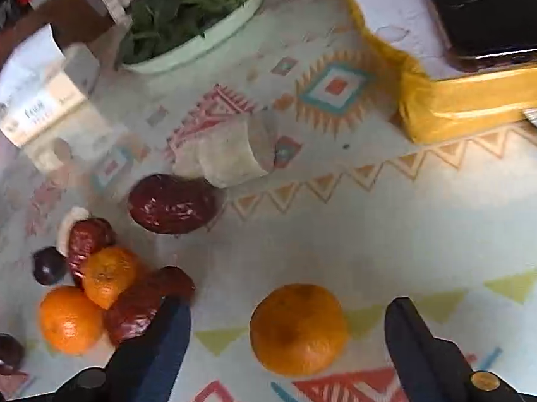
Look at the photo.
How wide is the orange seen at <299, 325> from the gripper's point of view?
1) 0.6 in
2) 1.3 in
2) 1.3 in
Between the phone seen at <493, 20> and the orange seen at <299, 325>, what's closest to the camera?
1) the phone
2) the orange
2) the orange
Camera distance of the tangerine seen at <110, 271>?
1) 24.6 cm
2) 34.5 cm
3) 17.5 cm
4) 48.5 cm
3) 17.5 cm
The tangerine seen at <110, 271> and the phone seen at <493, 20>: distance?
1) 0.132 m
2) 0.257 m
2) 0.257 m
